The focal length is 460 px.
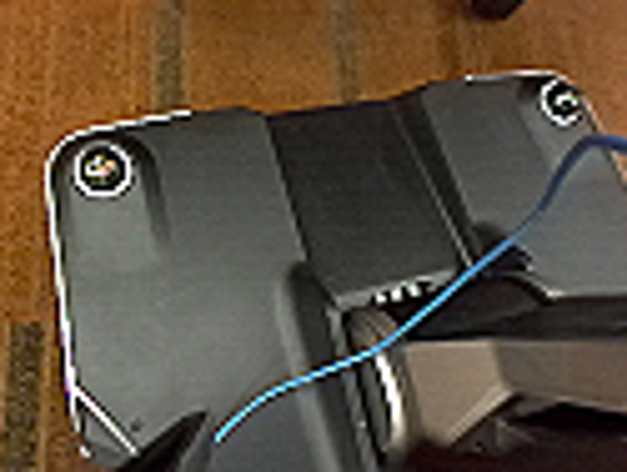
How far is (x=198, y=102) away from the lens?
75.9 centimetres

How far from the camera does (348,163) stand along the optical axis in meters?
0.532

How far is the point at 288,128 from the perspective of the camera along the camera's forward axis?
537 mm

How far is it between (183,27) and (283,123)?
38.7 cm

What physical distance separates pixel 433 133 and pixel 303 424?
1.151 feet

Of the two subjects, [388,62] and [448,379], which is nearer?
[448,379]

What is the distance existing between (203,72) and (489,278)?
0.589 metres

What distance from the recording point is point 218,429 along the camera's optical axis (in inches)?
14.76

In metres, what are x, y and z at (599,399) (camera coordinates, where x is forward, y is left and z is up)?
(0.220, -0.130, -0.075)

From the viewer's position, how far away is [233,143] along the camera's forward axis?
47.0 centimetres

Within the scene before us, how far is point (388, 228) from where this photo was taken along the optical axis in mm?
510

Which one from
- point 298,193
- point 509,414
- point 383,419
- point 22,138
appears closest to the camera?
point 509,414

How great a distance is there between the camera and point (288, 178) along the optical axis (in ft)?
1.660

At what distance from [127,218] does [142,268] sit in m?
0.052

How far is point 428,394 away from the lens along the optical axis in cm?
34.7

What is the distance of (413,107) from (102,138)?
354 millimetres

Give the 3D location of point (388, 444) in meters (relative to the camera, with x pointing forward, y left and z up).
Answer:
(0.371, -0.059, -0.167)

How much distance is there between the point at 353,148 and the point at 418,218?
0.112m

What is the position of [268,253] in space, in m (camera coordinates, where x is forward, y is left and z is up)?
(0.438, 0.044, -0.017)

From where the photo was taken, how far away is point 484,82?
579 mm

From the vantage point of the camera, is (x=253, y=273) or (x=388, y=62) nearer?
(x=253, y=273)

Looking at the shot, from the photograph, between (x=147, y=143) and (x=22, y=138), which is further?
(x=22, y=138)

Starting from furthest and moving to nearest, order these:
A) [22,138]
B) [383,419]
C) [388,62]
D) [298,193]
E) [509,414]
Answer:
[388,62], [22,138], [298,193], [383,419], [509,414]
